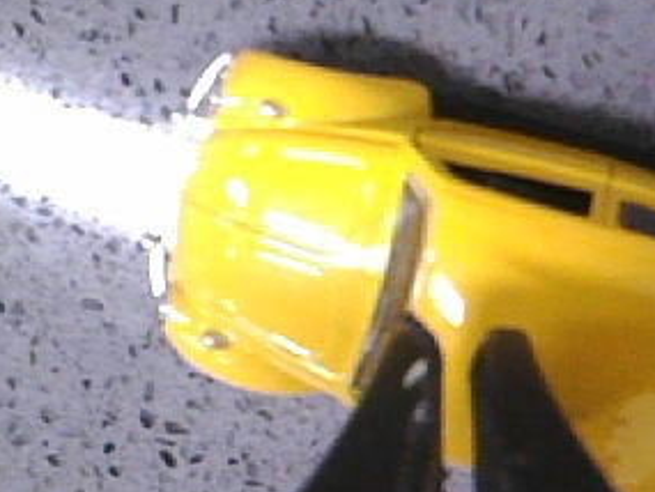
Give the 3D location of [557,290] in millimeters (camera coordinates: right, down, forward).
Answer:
(27, 5, 133)

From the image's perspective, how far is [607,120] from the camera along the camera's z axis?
168 mm

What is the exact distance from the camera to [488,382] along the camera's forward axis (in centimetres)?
10.3

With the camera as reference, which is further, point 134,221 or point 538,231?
point 134,221

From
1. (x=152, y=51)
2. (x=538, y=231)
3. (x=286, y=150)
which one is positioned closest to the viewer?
(x=538, y=231)

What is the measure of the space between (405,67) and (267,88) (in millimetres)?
26

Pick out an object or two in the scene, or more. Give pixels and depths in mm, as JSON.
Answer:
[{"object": "beetle", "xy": [619, 272], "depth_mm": 133}]

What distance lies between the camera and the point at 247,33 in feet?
0.586

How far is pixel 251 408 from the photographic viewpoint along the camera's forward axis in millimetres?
190

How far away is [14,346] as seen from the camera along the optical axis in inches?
7.78

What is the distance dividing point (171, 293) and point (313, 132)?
0.108 ft

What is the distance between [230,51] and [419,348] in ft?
0.274

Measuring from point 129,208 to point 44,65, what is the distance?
0.027m

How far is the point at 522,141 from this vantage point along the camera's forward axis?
150 millimetres

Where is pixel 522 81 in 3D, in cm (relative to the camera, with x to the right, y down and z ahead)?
(3.0, -2.5, 17.0)

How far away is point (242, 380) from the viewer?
6.60 inches

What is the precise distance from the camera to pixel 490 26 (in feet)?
0.556
